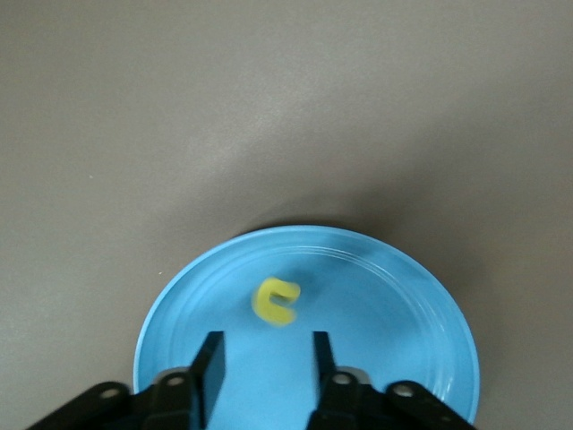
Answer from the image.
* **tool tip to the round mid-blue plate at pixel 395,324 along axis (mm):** 41
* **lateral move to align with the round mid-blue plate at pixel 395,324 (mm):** right: 73
